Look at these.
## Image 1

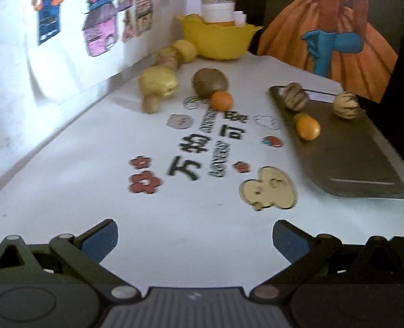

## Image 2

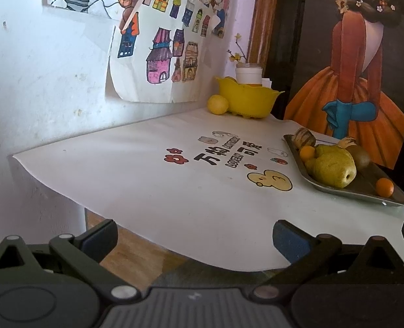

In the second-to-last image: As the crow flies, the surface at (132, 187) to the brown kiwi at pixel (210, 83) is 21.7 centimetres.
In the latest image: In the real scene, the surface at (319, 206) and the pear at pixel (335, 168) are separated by 6.2 centimetres, point to point.
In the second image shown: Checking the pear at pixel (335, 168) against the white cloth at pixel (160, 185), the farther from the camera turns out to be the pear.
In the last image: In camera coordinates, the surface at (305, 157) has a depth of 38.7 centimetres.
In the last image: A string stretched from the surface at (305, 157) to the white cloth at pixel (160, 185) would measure 26.3 centimetres.
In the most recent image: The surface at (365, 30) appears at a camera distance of 75.3 centimetres.
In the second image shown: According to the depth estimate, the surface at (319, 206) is 26.0 centimetres from the camera.
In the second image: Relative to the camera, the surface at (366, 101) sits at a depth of 85.1 centimetres.
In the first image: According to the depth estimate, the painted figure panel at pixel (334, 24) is 71.5 centimetres from the camera.
